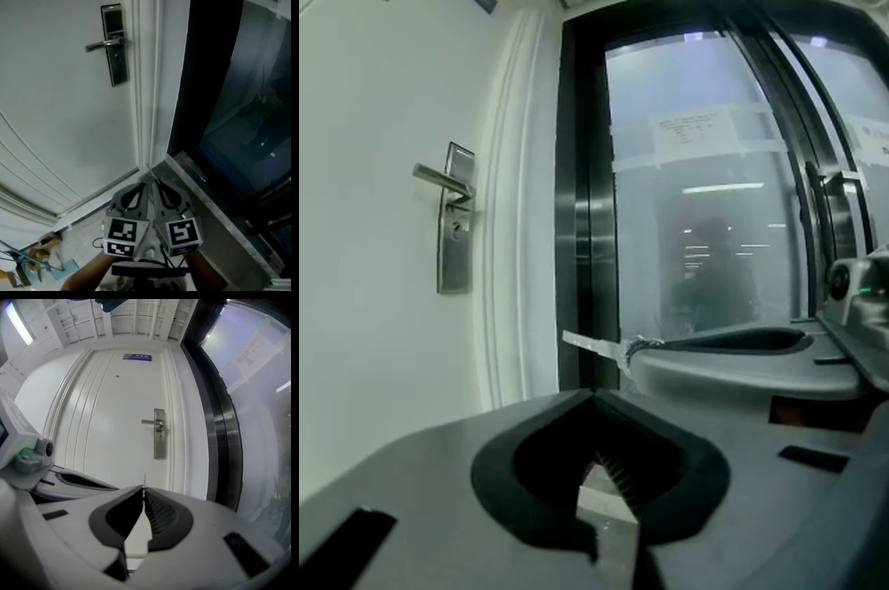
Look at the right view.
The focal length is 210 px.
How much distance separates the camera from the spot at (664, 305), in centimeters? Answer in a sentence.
From where the picture was taken, the spot at (664, 305) is about 68.9 cm away.

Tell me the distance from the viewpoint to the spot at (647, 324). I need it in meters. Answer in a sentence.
The distance from the camera to the spot at (647, 324) is 0.716 m.

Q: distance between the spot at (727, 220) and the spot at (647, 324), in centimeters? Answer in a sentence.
The vector from the spot at (727, 220) to the spot at (647, 324) has a length of 44.0 cm.

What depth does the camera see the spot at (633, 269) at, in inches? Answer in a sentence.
From where the picture was taken, the spot at (633, 269) is about 28.5 in away.

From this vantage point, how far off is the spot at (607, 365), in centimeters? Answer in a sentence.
From the lens, the spot at (607, 365) is about 77.3 cm away.

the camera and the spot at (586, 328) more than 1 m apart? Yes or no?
No.

